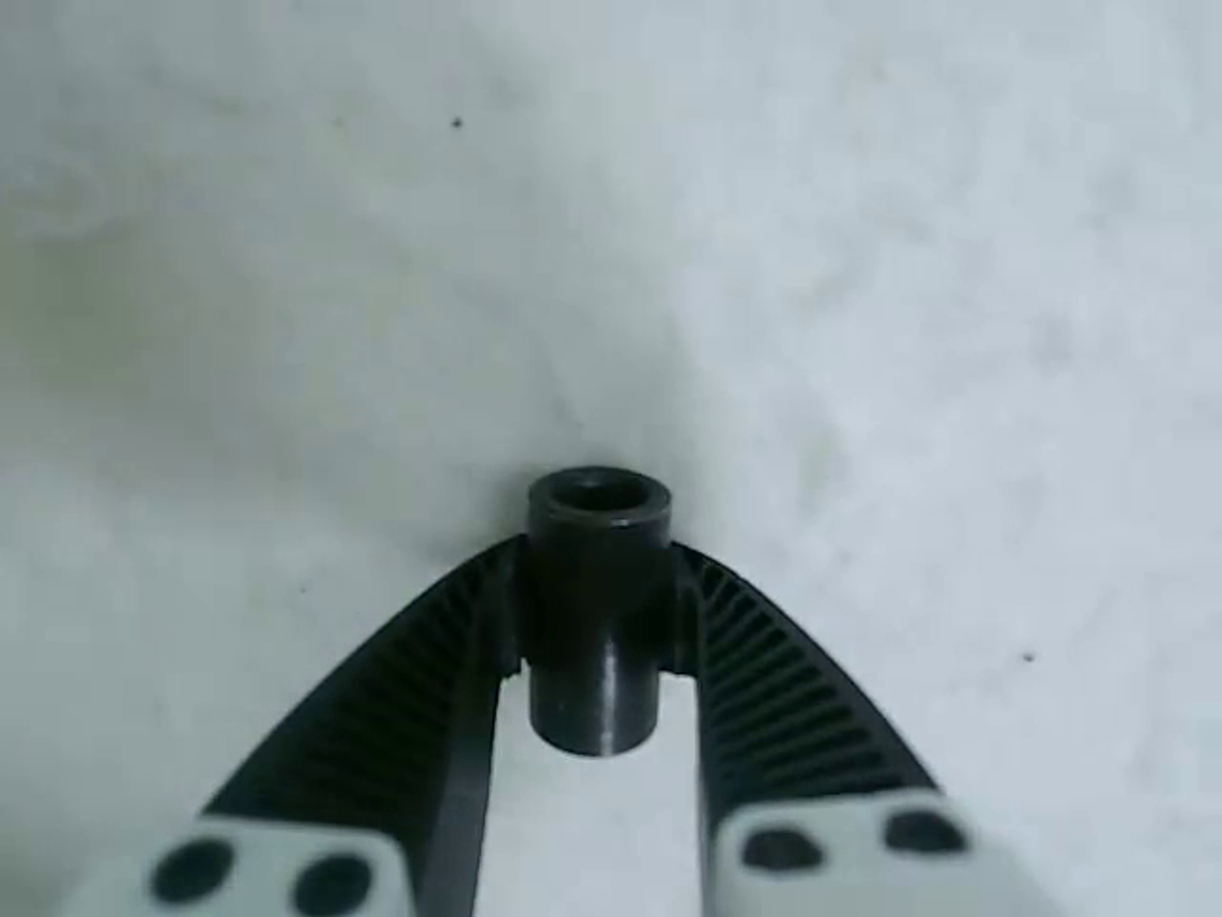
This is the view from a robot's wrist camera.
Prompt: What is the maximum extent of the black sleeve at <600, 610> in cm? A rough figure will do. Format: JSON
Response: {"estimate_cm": 4}

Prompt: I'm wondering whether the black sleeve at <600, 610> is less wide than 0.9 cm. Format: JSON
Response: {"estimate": false}

